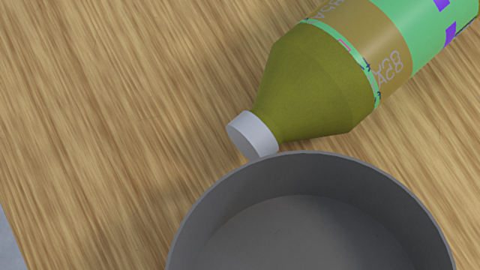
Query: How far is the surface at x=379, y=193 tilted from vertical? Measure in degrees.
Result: 4 degrees
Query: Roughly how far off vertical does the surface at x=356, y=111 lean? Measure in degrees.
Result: 20 degrees
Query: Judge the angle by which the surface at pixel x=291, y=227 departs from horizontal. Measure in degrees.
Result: 0 degrees
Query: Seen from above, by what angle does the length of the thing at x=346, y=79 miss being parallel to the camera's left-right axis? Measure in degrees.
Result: 43 degrees
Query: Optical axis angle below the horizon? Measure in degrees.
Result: 66 degrees
